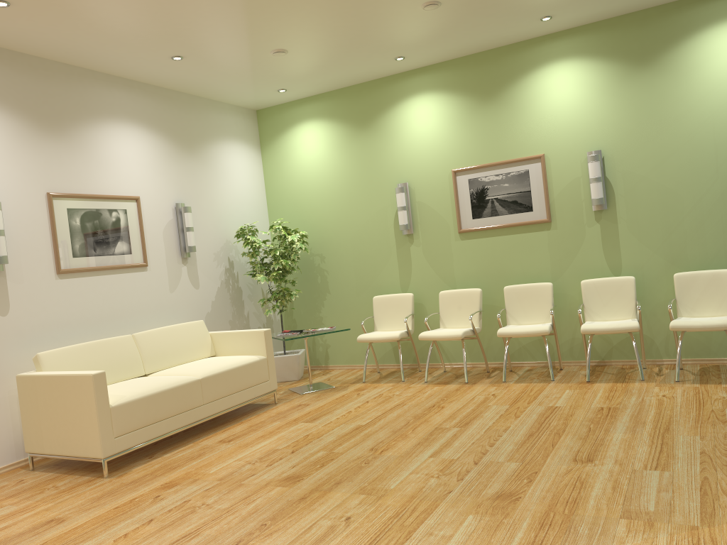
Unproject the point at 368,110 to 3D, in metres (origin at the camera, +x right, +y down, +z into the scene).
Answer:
(0.05, -1.88, 7.30)

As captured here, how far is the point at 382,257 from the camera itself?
7350 mm

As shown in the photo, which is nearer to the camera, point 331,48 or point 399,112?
point 331,48

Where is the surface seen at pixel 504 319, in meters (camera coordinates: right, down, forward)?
(1.50, 0.50, 6.72)

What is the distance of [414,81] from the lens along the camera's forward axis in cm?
700

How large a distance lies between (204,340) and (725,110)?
5.32 m

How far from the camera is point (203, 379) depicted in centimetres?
532

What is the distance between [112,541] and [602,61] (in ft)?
18.8

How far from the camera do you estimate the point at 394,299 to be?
23.4 feet

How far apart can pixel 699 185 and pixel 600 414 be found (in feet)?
8.40

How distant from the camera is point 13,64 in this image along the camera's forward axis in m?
5.18

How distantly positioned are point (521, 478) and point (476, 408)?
163 centimetres

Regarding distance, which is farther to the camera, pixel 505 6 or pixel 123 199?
pixel 123 199

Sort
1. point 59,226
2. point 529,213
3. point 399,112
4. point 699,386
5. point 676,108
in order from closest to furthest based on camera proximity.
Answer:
point 699,386 < point 59,226 < point 676,108 < point 529,213 < point 399,112

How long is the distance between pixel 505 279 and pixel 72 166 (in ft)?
14.3

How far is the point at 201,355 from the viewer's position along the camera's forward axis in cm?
621

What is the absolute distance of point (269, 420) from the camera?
554 cm

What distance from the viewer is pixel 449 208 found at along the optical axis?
6922 mm

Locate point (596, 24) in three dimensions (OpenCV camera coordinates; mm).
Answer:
(2253, -2397, 6081)

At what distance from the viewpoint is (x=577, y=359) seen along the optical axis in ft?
21.0

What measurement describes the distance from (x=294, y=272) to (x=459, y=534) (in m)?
5.32

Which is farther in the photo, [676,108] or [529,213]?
[529,213]

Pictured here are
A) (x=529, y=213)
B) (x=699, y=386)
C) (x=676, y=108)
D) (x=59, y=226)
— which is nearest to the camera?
(x=699, y=386)
